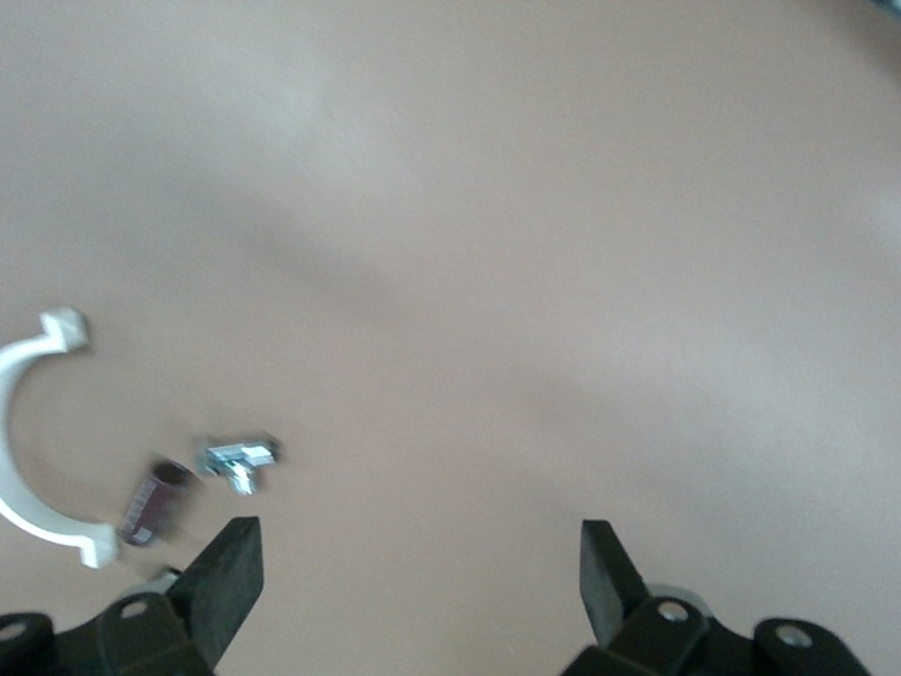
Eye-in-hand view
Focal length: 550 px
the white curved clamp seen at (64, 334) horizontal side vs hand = Left.
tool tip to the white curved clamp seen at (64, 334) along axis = 241 mm.
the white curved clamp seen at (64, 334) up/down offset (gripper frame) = Up: 48 mm.
